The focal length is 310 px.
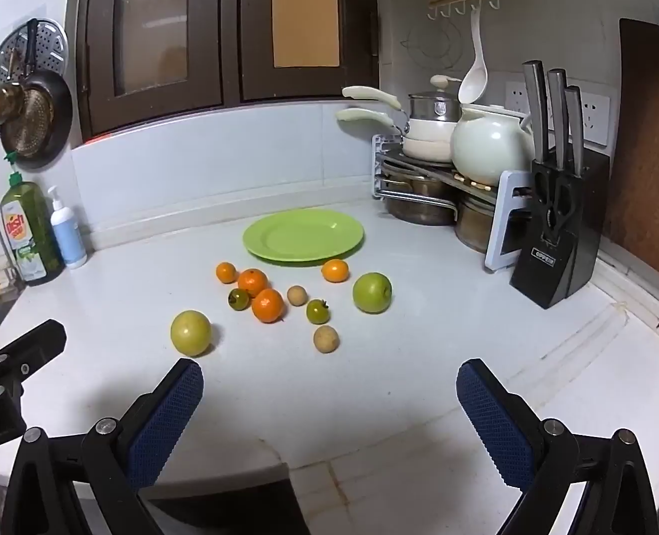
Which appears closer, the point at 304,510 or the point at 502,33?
the point at 304,510

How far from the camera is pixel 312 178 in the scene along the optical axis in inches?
28.33

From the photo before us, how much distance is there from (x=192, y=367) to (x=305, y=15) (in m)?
0.82

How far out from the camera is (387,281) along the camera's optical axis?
14.84 inches

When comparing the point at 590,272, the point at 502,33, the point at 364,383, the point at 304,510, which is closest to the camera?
the point at 304,510

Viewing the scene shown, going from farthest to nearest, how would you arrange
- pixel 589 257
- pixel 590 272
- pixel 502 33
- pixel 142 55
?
pixel 142 55 > pixel 502 33 > pixel 590 272 > pixel 589 257

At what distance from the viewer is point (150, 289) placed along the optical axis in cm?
44.1

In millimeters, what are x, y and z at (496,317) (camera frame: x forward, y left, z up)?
(366, -224, -67)

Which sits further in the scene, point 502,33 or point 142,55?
point 142,55

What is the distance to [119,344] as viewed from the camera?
1.077ft

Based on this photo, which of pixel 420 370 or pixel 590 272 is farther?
pixel 590 272

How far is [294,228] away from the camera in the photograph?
613mm

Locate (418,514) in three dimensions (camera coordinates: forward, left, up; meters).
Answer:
(0.169, -0.067, -0.186)

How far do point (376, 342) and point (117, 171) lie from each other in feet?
2.09

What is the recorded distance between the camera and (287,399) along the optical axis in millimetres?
275

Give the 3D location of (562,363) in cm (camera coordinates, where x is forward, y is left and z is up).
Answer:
(28.1, -28.2, -11.6)

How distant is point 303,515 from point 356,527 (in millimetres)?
40

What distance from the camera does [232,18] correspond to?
51.4 centimetres

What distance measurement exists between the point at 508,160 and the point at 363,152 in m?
0.41

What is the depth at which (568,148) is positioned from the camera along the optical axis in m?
0.27

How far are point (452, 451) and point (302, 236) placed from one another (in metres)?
0.45

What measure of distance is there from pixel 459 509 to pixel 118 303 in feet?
1.69

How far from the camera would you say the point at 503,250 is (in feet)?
1.43
